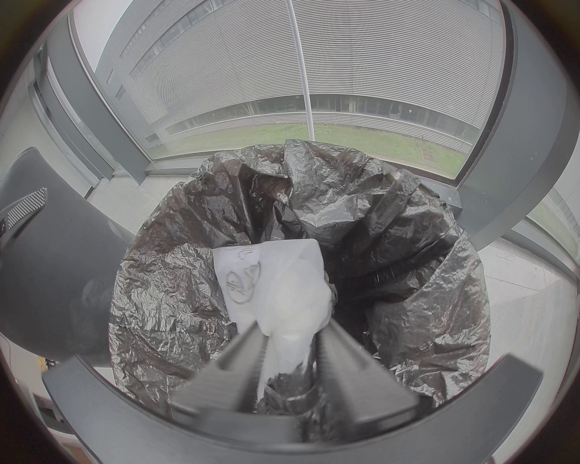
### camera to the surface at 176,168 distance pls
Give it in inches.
Roughly 21.9in.

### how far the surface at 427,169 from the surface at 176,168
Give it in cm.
Roughly 87.5cm.

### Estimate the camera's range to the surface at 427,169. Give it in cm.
Roughly 29.5cm.

